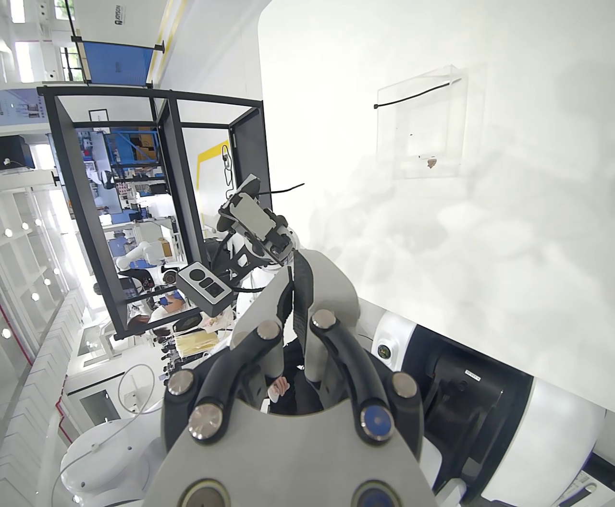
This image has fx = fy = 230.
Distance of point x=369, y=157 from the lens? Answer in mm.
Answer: 372
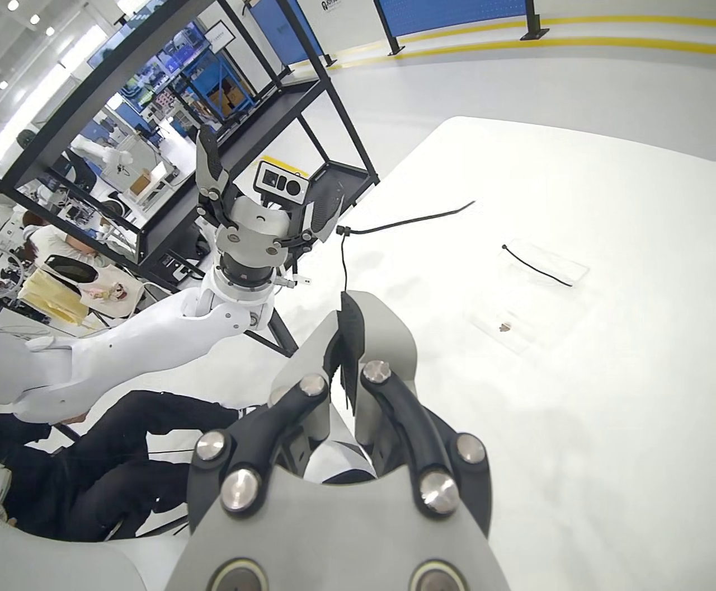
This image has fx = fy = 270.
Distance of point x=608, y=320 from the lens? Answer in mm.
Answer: 287
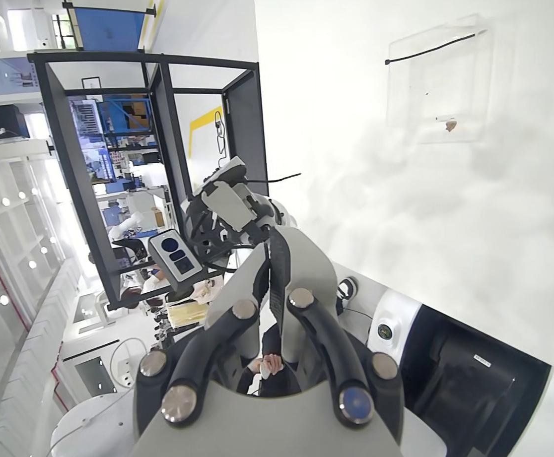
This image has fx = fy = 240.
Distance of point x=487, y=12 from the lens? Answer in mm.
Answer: 210
